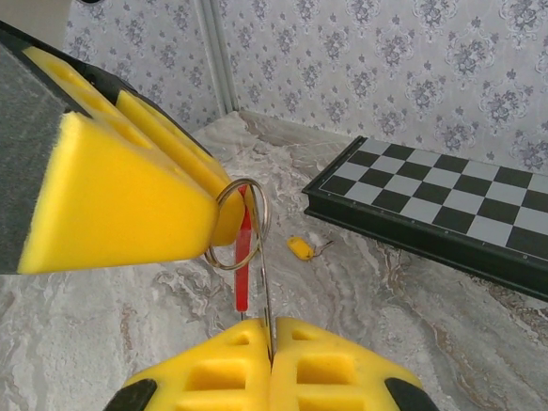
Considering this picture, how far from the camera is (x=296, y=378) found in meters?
0.067

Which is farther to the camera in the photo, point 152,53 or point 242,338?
point 152,53

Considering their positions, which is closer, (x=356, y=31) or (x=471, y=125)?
(x=471, y=125)

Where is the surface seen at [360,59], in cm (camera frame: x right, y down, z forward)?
(15.3, -25.8, 64.6)

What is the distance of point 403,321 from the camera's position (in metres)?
0.397

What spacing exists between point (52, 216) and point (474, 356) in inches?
15.72

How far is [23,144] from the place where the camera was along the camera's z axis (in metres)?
0.072

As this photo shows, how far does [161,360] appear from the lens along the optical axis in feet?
1.302

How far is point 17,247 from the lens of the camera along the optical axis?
0.072 meters

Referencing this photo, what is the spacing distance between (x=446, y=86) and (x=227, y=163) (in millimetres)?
398

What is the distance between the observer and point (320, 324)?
407 millimetres

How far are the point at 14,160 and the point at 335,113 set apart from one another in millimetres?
719

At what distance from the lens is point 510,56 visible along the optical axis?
1.634 feet

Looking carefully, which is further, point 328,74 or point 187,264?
point 328,74

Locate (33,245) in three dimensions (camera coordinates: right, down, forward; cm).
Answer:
(-4.8, 0.8, 7.1)

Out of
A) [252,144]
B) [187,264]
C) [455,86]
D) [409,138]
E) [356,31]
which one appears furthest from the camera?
[252,144]

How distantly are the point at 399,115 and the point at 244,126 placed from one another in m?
0.337

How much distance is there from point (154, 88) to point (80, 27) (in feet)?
0.597

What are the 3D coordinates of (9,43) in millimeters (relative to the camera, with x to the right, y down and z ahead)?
(-58, -35, 78)

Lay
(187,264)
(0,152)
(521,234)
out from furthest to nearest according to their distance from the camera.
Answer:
(187,264), (521,234), (0,152)

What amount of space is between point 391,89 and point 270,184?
0.268 meters

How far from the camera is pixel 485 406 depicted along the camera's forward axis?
1.059ft

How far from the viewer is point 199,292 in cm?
46.6
